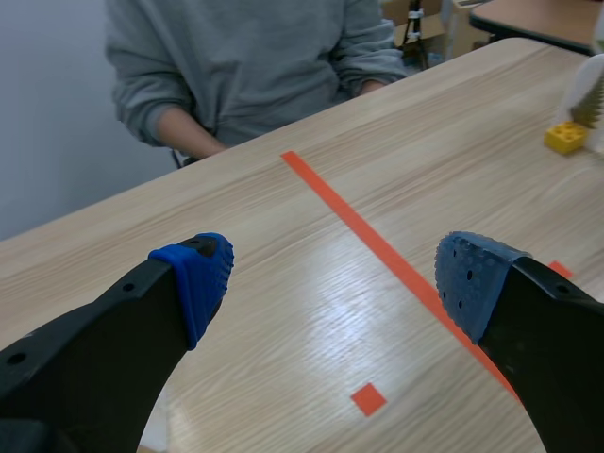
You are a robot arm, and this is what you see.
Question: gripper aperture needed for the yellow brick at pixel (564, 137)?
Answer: 0.044 m

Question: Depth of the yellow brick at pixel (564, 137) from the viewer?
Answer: 0.448 m

